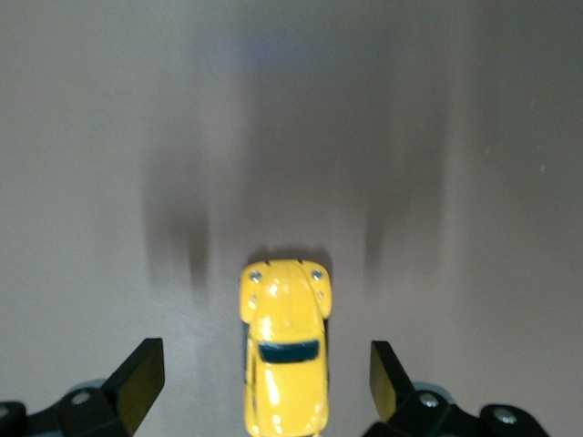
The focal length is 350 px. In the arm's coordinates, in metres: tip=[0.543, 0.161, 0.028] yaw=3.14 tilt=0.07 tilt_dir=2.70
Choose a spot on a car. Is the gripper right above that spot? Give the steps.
Car: pixel (283, 360)
Going straight down, the gripper lands at: (270, 342)
Gap right in the image ≈ 0.006 m
Gap up in the image ≈ -0.009 m
Image right, in the arm's axes = (cos(yaw), sin(yaw)) = (cos(3.14), sin(3.14)) = (-1.000, 0.002)
Image up, in the arm's axes = (-sin(yaw), cos(yaw)) = (-0.002, -1.000)
Move = gap right × image right + gap up × image up = 0.006 × (-1.000, 0.002) + (-0.009) × (-0.002, -1.000) = (-0.006, 0.009) m
Goal = tip + move = (0.543, 0.161) + (-0.006, 0.009) = (0.537, 0.170) m
Distance to move = √((-0.006)² + 0.009²) = 0.011 m
Lined up (within 0.02 m)? 0.011 < 0.02, so yes
